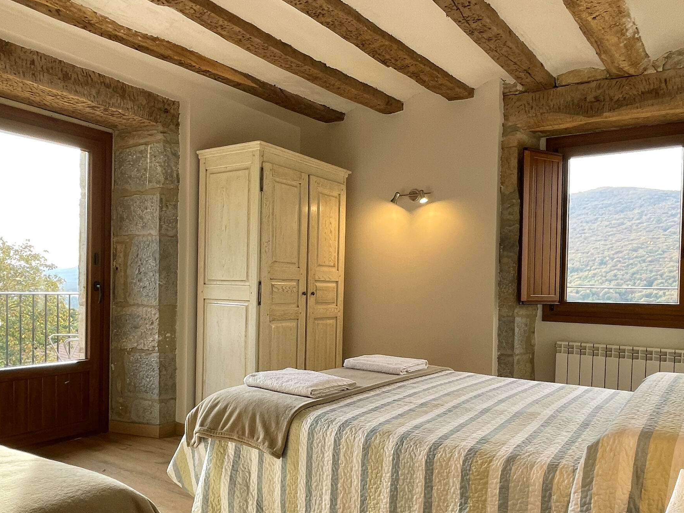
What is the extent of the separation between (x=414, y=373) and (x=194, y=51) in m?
2.39

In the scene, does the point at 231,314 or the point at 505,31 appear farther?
the point at 231,314

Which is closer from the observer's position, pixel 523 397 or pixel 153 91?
pixel 523 397

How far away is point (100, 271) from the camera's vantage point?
3.97 meters

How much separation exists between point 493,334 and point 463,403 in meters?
1.82

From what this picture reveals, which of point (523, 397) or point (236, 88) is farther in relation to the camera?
point (236, 88)

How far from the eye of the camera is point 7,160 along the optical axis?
352 cm

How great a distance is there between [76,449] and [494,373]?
281 centimetres

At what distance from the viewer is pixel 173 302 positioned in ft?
12.9

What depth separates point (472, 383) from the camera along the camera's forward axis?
9.05ft

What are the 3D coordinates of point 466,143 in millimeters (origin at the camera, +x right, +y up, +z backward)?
(894, 801, -4205)

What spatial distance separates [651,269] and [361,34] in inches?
98.3

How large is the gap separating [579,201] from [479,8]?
189 centimetres

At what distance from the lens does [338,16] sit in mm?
3014

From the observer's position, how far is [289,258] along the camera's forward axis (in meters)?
4.04

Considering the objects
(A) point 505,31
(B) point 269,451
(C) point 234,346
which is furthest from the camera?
(C) point 234,346

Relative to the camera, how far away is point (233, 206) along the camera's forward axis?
3899 mm

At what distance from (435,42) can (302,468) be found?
8.49 feet

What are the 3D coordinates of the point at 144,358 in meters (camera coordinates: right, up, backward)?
(-1.36, -0.70, -3.88)

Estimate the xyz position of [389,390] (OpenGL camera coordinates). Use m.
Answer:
(0.21, -0.60, -2.51)

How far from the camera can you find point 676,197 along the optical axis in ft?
12.8

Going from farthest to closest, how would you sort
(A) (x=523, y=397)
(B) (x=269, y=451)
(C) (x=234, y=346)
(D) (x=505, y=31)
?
1. (C) (x=234, y=346)
2. (D) (x=505, y=31)
3. (A) (x=523, y=397)
4. (B) (x=269, y=451)

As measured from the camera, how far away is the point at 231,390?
2.36 meters
